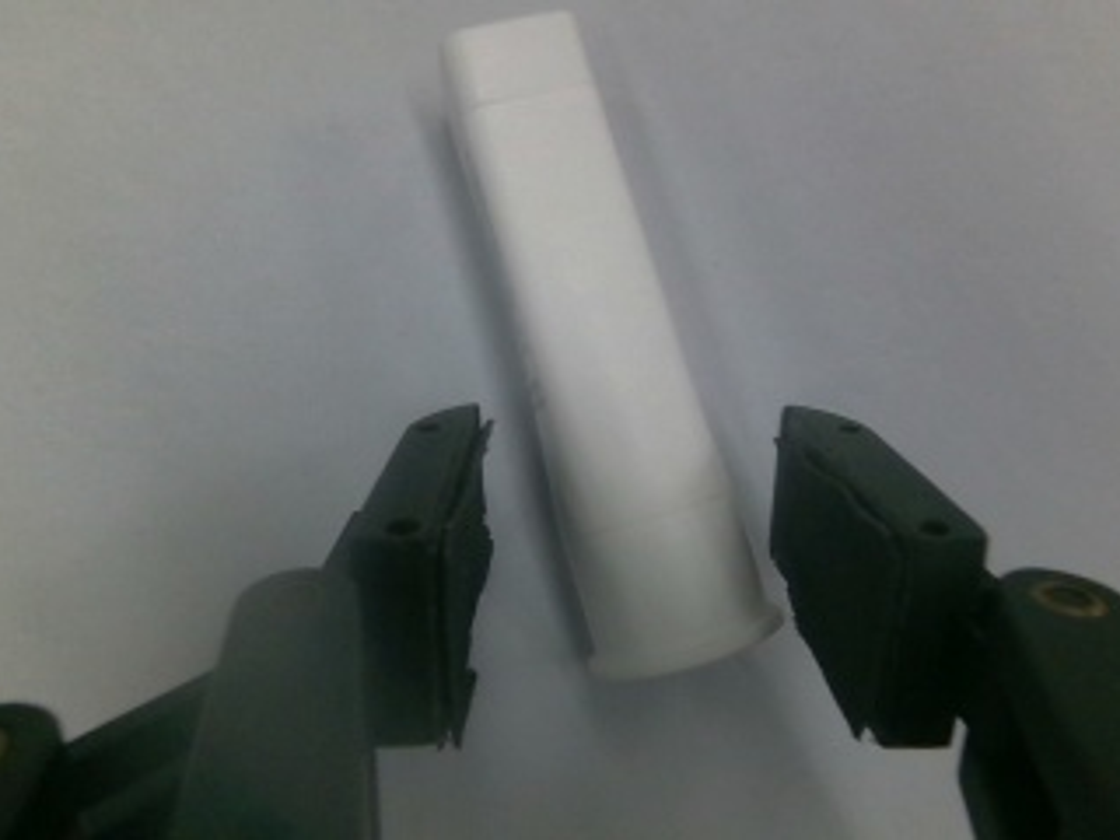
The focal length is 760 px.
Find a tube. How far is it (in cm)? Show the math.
Position in the image: (603, 351)
Endpoints: (522, 363), (675, 324)
Apparent size = √((675 - 522)² + (363 - 324)²) = 158 px
Actual size ≈ 2.1 cm
Depth = focal length × actual size / apparent size = 760 × 2.1 / 158 = 10.1 cm
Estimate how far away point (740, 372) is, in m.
0.124
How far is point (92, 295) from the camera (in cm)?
11.4
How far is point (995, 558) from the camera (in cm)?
12.6
